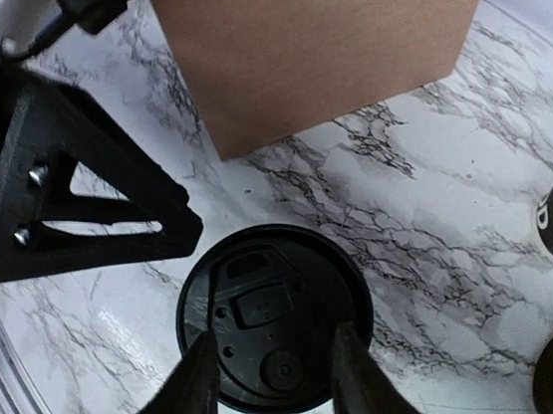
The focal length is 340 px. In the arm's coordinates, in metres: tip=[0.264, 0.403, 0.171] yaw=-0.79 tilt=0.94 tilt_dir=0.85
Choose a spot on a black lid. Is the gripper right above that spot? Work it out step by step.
Black lid: pixel (275, 287)
Where the gripper would land: (282, 344)
Error right in the picture: about -0.002 m
Error up in the picture: about 0.023 m
Picture right, in the arm's axes = (cos(yaw), sin(yaw)) = (cos(-0.79), sin(-0.79)) = (0.704, -0.710)
Picture up, in the arm's axes = (-sin(yaw), cos(yaw)) = (0.710, 0.704)
Move = error right * picture right + error up * picture up = -0.002 * (0.704, -0.710) + 0.023 * (0.710, 0.704) = (0.015, 0.018) m
New position = tip + move = (0.264, 0.403) + (0.015, 0.018) = (0.279, 0.421) m
Distance to move = sqrt(0.015^2 + 0.018^2) = 0.023 m
Lined up (within 0.02 m)? 0.023 >= 0.02, so no
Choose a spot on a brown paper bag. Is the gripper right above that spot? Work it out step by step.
Brown paper bag: pixel (293, 31)
Where the gripper would land: (282, 344)
Error right in the picture: about 0.012 m
Error up in the picture: about 0.188 m
Picture right, in the arm's axes = (cos(yaw), sin(yaw)) = (cos(-0.79), sin(-0.79)) = (0.704, -0.710)
Picture up, in the arm's axes = (-sin(yaw), cos(yaw)) = (0.710, 0.704)
Move = error right * picture right + error up * picture up = 0.012 * (0.704, -0.710) + 0.188 * (0.710, 0.704) = (0.142, 0.124) m
New position = tip + move = (0.264, 0.403) + (0.142, 0.124) = (0.406, 0.527) m
Distance to move = sqrt(0.142^2 + 0.124^2) = 0.189 m
Lined up (within 0.02 m)? 0.189 >= 0.02, so no
